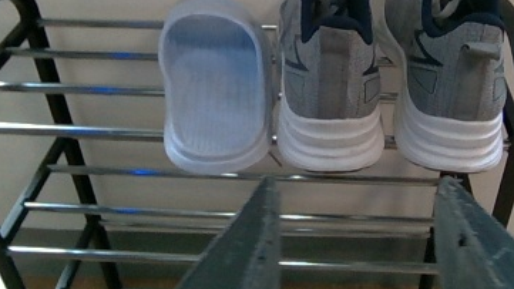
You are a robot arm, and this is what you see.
What's the distance from my viewpoint to the pale blue slipper, in centimetres?
=> Measured from the camera, the pale blue slipper is 47.8 centimetres away.
how much to nudge the hand left or right for the pale blue slipper
(in centimetres)
=> The side offset from the fingertips to the pale blue slipper works out to 9.0 centimetres to the left.
